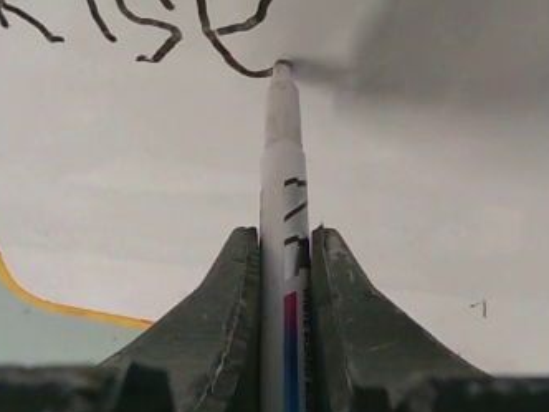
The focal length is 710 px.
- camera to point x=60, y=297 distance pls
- Approximately 297 millimetres
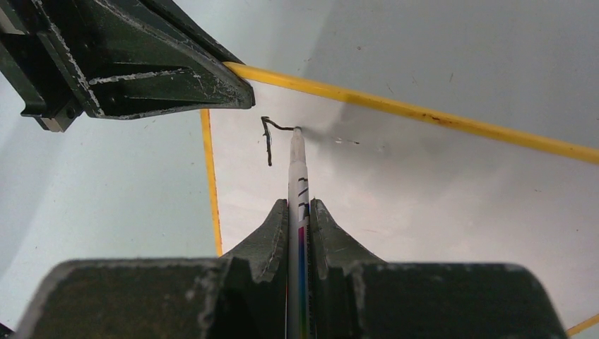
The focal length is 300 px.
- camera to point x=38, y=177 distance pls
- Approximately 355 millimetres
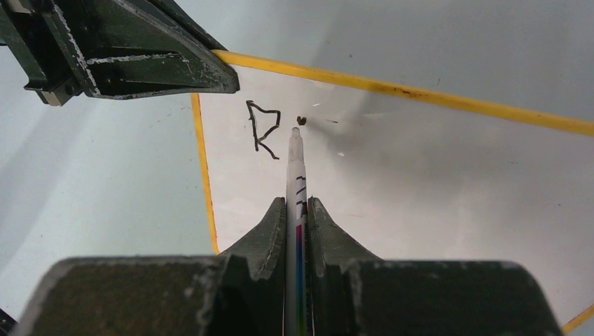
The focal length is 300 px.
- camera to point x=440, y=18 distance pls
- Approximately 365 millimetres
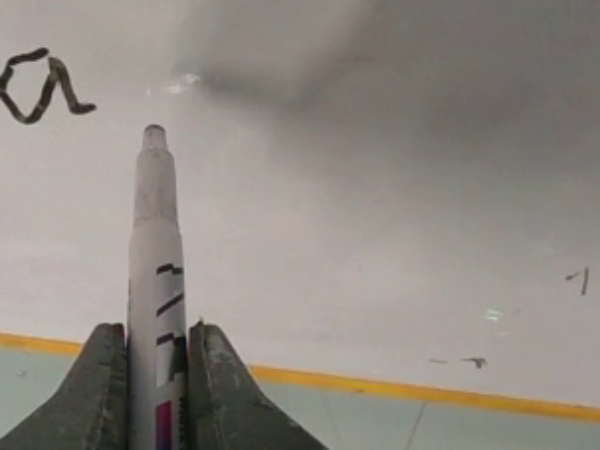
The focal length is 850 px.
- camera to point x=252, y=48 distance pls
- Approximately 188 millimetres
